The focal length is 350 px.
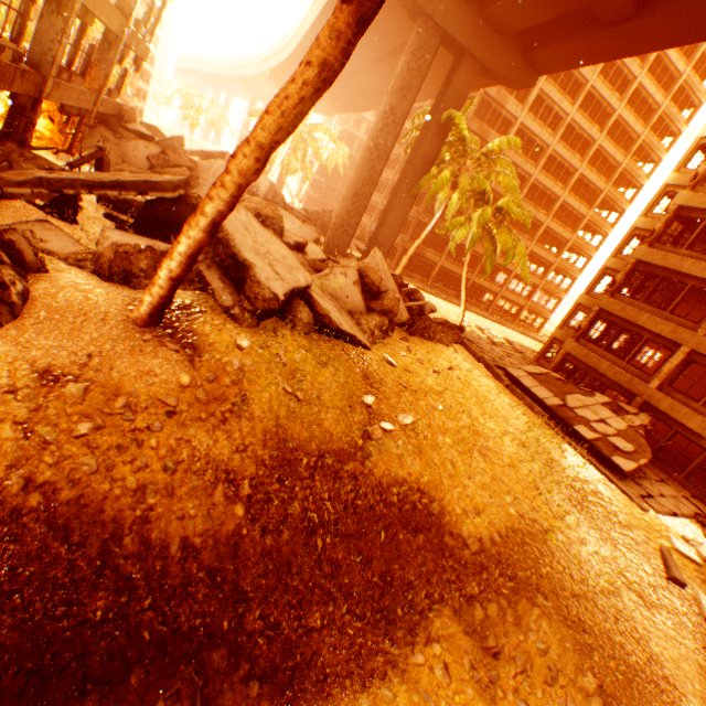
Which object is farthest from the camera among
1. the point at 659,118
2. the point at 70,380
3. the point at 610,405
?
the point at 659,118

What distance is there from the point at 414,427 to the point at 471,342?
1613 centimetres

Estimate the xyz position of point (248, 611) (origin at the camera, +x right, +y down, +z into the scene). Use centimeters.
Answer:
(-166, 412, 562)

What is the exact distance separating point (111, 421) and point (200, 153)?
1026 inches

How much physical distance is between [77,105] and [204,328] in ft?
43.0

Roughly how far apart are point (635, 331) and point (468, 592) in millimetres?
17829

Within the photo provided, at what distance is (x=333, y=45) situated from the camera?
116 inches

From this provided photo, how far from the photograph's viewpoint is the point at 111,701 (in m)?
4.14

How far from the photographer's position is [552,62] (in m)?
19.6

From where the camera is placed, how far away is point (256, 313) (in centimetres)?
778

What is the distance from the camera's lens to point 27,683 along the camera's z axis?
3766mm

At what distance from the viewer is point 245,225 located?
894cm

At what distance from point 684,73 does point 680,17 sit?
35.0 m

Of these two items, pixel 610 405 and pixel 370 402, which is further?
pixel 610 405

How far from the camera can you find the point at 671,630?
8.14 metres

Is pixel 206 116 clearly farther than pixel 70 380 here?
Yes

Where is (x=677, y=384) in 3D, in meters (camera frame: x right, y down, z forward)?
(26.00, 2.52, 28.25)

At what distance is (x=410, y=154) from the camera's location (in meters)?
22.2

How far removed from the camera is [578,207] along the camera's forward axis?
4066cm

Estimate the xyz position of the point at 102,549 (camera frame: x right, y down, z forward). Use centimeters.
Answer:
(-334, 262, 470)

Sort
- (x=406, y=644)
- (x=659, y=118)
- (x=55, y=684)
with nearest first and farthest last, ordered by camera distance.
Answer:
(x=55, y=684), (x=406, y=644), (x=659, y=118)

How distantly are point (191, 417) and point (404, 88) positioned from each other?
2179 centimetres
